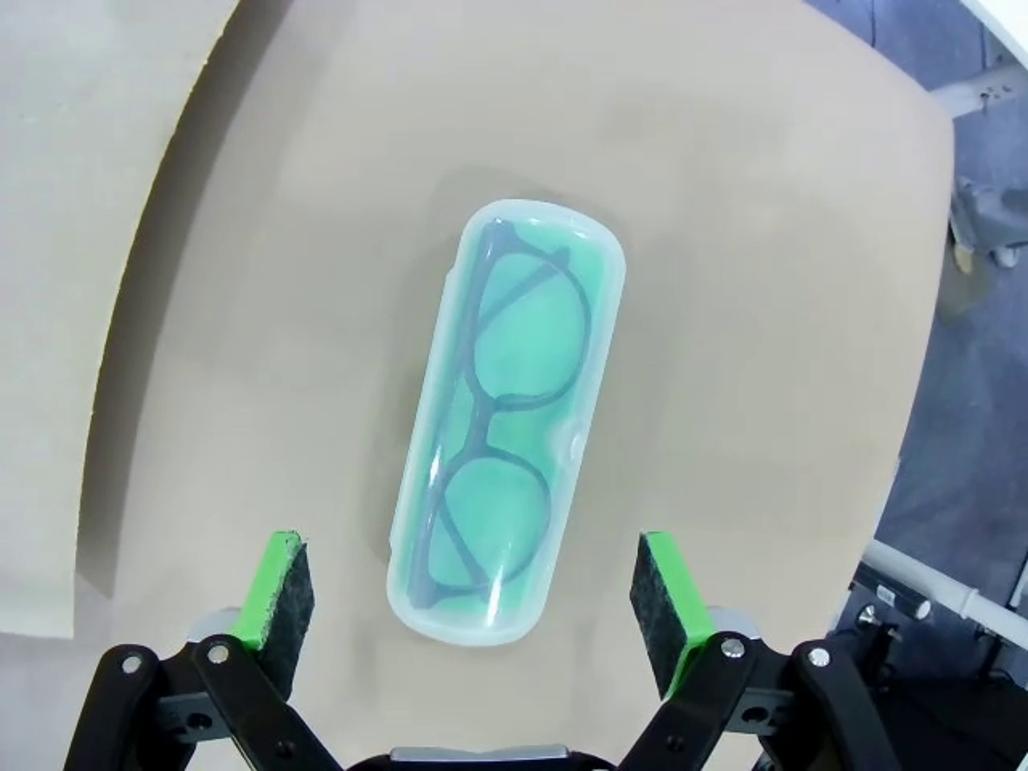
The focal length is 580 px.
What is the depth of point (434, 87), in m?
0.208
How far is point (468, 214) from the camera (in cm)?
21.6
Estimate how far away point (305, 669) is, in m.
0.227
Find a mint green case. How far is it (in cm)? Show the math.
Position in the image: (506, 420)
Edges: (418, 404), (585, 443)
Size in the image = √((585 − 418)² + (443 − 404)²) = 171 px
Real size ≈ 6.5 cm
Distance = focal length × real size ÷ size in the image = 580 × 6.5 ÷ 171 = 22.0 cm
